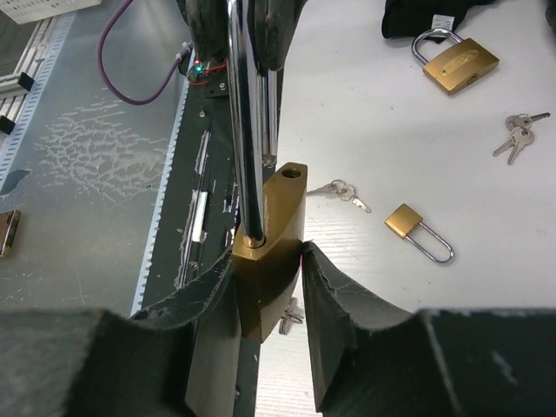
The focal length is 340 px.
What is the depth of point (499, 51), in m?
0.407
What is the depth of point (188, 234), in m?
0.436
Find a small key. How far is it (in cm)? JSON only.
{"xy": [522, 121], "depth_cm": 36.5}
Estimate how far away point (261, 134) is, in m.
0.083
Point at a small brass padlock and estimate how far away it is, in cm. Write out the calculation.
Pixel: (464, 62)
Endpoints: (432, 78), (467, 39)
Size in the image = √((467 - 432)² + (78 - 39)²) = 52 px
Actual size ≈ 6.5 cm
Distance = focal length × actual size / size in the image = 340 × 6.5 / 52 = 42.5 cm
